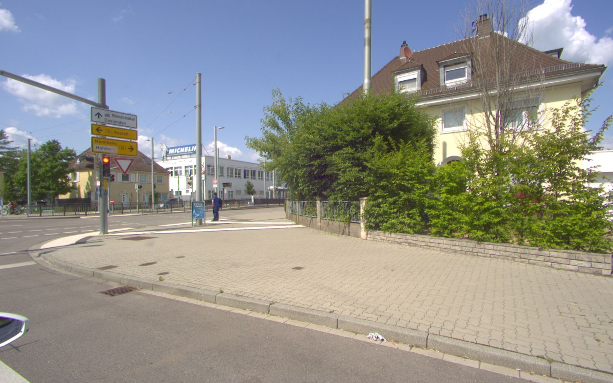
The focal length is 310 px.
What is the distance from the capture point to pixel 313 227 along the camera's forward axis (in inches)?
527

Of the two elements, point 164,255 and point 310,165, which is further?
point 310,165

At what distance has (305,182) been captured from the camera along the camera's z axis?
524 inches

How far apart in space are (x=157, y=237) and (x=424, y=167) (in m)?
9.51

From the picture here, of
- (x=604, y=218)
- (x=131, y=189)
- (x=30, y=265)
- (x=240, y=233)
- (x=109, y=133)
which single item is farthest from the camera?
(x=131, y=189)

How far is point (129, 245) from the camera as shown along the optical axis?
9.65 metres

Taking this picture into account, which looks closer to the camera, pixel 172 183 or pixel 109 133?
pixel 109 133

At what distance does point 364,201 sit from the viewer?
9571 mm

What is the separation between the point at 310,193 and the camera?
1305 centimetres

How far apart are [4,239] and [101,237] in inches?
136

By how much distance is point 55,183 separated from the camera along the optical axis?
41847 mm

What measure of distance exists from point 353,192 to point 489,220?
173 inches

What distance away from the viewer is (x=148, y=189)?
52.7 metres

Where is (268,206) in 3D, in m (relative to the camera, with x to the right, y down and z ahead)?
(-5.09, 1.17, 41.78)

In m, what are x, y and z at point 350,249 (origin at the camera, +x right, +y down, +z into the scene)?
(1.10, 1.28, 7.97)

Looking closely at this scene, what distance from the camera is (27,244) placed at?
1062cm

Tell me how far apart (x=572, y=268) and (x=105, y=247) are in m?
11.1

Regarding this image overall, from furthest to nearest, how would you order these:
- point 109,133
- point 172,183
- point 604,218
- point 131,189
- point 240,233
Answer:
point 172,183, point 131,189, point 109,133, point 240,233, point 604,218

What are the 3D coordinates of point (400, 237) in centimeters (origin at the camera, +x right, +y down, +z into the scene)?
(250, 102, 836)

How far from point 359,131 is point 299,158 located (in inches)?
150

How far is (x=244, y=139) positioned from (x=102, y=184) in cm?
4070

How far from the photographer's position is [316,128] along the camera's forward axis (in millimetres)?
10838

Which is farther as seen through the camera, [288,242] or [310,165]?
[310,165]
